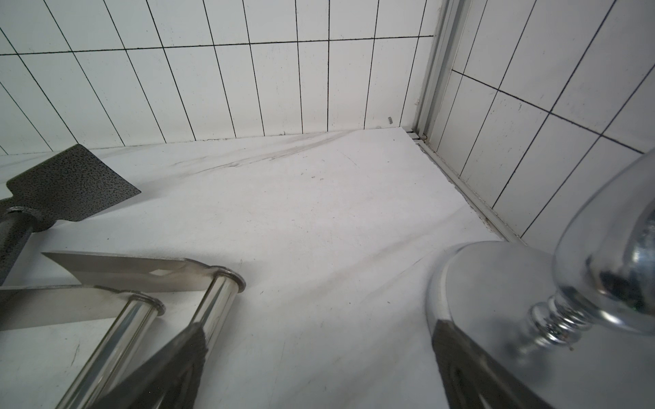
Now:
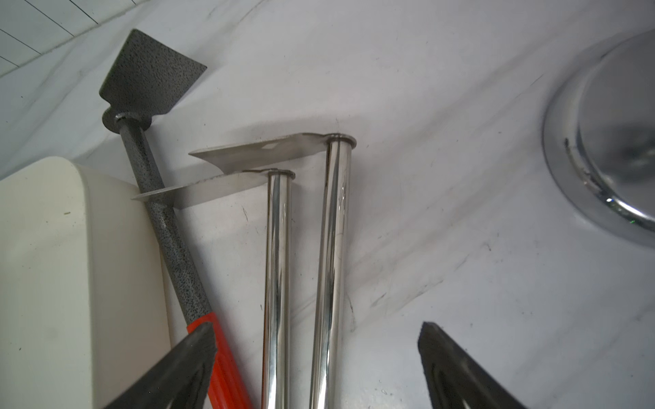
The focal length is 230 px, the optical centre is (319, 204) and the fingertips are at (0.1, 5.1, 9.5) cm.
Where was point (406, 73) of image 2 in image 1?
[314, 235]
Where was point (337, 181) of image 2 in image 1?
[205, 319]
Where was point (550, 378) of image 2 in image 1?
out of view
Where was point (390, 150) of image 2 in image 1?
[283, 300]
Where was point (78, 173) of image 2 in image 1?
out of view
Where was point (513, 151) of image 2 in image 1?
[402, 324]
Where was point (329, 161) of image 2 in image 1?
[207, 295]
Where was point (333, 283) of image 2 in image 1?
out of view
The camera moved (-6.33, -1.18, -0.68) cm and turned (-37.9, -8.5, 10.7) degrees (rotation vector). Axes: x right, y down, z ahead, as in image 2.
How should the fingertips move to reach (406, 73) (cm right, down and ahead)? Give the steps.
In image 1: (314, 235)
Lens distortion: small
Corrected for the turn = (314, 235) rotated by (37.9, 8.5, -10.7) degrees = (342, 67)
Parallax in x = 342 − 406 = -64 px
Pixels from centre = 342 − 319 = 23 px
Depth = (focal length × move right − pixels from centre × move ahead) / parallax = (230 × (-6.33) − 23 × (-0.68)) / (-64) = (-1455.9 − (-15.64)) / (-64) = -1440.26 / (-64) = 22.5 cm
Right of the camera ≈ 8.6 cm
Down from the camera ≈ -12.0 cm
Offset = (right, down, depth) − fingertips = (8.6, -12.0, 22.5) − (0.1, 5.1, 9.5) = (8.5, -17.1, 13.0) cm
Is that point where the fingertips would close? no
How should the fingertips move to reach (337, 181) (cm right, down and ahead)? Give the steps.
In image 1: (205, 319)
Lens distortion: small
Corrected for the turn = (205, 319) rotated by (37.9, 8.5, -10.7) degrees = (261, 170)
Parallax in x = 261 − 337 = -76 px
Pixels from centre = 261 − 319 = -58 px
Depth = (focal length × move right − pixels from centre × move ahead) / parallax = (230 × (-6.33) − (-58) × (-0.68)) / (-76) = (-1455.9 − 39.44) / (-76) = -1495.34 / (-76) = 19.7 cm
Right of the camera ≈ 1.5 cm
Down from the camera ≈ -1.8 cm
Offset = (right, down, depth) − fingertips = (1.5, -1.8, 19.7) − (0.1, 5.1, 9.5) = (1.4, -6.9, 10.2) cm
Is that point where the fingertips would close? no
